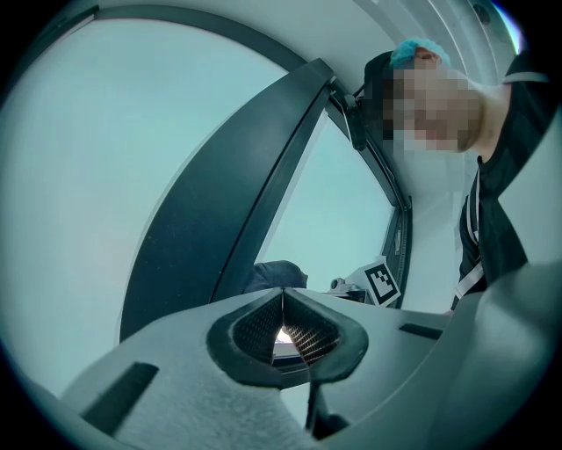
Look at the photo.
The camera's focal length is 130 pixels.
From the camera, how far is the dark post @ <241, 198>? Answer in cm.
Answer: That's 13.0 cm.
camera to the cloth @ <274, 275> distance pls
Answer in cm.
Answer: Close to 17.9 cm.
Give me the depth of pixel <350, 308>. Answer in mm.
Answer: I'd say 67 mm.
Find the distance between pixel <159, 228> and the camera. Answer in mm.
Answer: Looks like 88 mm.
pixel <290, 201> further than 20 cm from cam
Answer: Yes.
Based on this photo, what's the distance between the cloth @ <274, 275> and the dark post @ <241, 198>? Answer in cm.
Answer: About 11.4 cm, straight-line.
